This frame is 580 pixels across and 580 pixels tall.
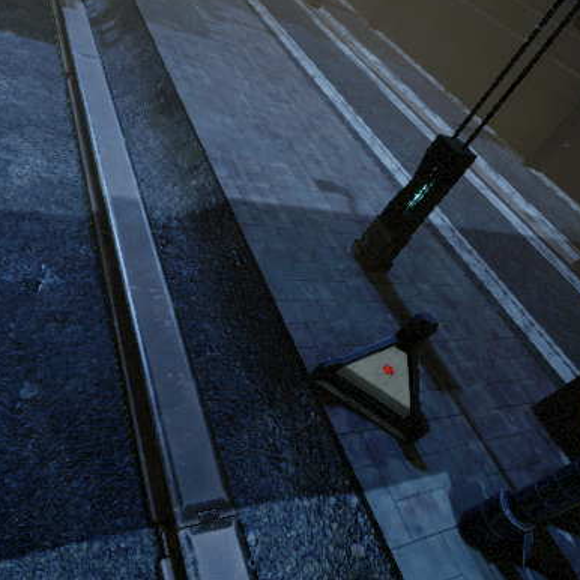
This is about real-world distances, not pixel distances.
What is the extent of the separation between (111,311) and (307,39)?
1539 cm

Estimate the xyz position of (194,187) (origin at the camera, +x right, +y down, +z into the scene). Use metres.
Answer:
(-1.82, -1.94, 8.82)

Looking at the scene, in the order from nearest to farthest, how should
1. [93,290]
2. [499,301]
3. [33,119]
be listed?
[93,290] < [33,119] < [499,301]

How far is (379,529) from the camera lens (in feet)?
17.6

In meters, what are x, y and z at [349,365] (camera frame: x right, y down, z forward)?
(0.72, 0.95, 6.29)

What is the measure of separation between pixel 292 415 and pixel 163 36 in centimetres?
1060

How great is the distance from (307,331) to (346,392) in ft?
3.40

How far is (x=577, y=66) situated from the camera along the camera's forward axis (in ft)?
58.8

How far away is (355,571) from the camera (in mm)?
5327

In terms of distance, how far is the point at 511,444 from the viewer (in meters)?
7.33

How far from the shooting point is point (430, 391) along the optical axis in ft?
23.9

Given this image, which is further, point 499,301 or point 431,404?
point 499,301

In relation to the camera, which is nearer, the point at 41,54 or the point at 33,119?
the point at 33,119

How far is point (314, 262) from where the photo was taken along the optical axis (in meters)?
8.16

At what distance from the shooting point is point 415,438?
246 inches

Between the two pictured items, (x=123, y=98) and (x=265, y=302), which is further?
(x=123, y=98)

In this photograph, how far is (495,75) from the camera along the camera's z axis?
20618 millimetres

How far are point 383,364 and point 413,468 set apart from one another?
4.15ft

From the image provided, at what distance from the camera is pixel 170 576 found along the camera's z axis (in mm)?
4829

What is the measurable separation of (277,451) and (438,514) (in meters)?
1.94

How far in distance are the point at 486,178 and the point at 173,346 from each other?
1274cm

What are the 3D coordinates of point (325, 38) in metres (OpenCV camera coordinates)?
(1.35, -10.25, 19.42)

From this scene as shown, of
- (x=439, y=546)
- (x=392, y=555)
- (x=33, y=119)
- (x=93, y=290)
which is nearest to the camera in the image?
(x=392, y=555)
